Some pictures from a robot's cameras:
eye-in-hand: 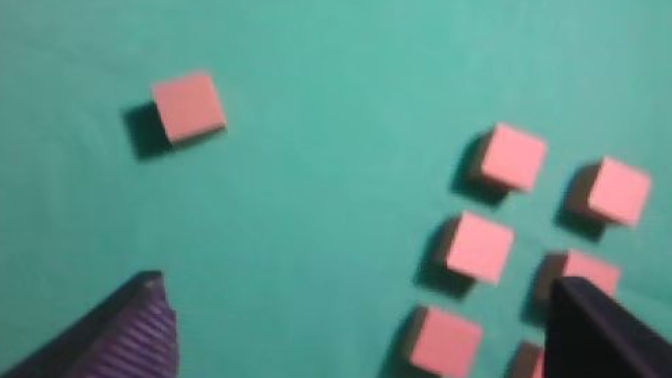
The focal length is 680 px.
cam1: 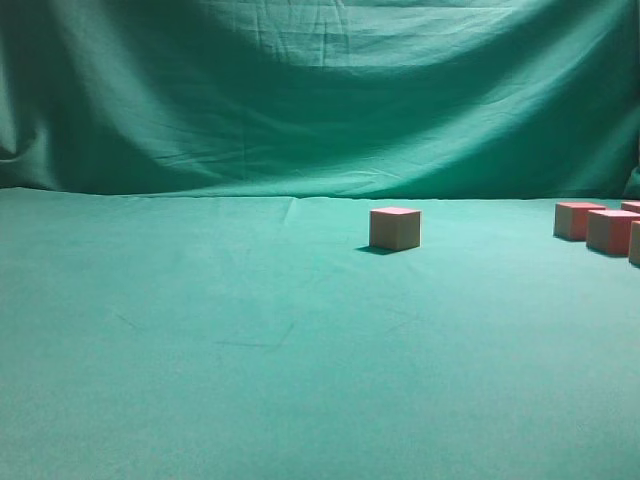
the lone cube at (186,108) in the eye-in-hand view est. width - 3.1 cm
